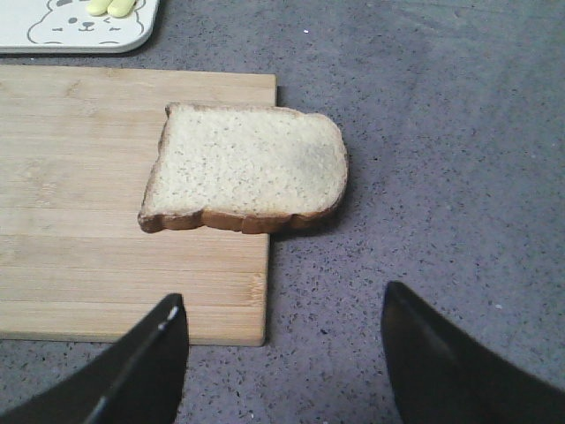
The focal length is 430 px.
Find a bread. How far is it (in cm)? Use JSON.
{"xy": [252, 170], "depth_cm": 30.7}
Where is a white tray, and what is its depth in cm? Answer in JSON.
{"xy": [33, 26], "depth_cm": 44.6}
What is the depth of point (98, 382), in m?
0.074
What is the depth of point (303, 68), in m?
0.422
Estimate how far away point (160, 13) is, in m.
0.470
